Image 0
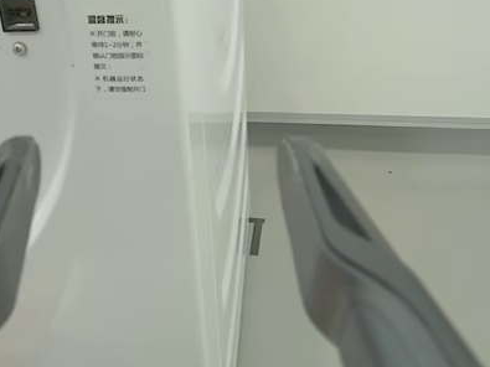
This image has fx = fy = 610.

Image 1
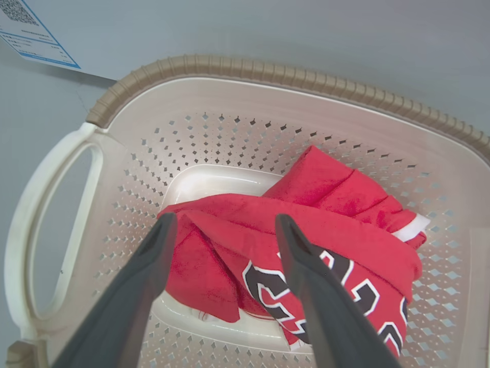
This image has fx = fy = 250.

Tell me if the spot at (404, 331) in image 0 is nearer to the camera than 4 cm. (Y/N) N
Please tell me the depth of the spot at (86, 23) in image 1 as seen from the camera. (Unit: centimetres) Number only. 15.6
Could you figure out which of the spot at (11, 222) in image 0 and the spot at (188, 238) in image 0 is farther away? spot at (188, 238) in image 0
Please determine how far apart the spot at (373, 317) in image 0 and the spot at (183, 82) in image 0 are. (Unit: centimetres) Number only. 22.9
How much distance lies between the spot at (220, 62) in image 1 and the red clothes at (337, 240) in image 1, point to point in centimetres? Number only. 12.4
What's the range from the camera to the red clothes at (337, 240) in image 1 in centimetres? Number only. 15.4
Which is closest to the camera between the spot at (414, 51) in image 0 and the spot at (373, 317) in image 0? spot at (373, 317) in image 0
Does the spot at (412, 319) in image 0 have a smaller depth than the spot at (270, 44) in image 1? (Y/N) Y
